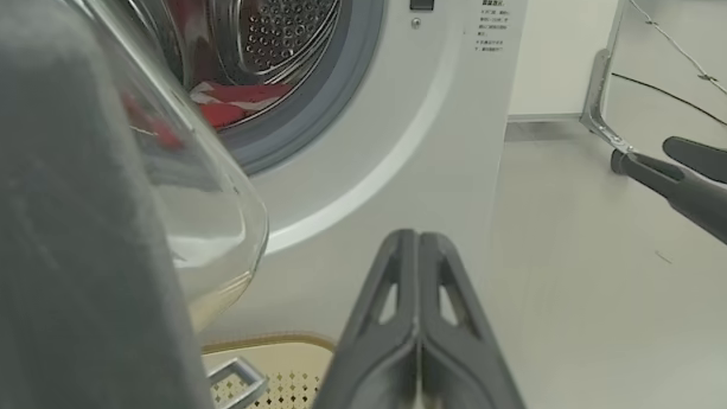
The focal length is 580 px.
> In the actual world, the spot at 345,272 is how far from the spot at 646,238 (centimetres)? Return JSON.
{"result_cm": 64.3}
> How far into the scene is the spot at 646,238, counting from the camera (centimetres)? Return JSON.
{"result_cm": 96.9}
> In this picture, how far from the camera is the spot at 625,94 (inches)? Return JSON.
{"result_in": 61.7}
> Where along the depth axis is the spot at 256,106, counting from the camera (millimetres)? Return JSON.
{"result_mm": 537}
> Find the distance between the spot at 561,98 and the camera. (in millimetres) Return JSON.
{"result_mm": 1235}
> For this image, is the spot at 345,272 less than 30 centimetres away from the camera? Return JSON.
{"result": false}
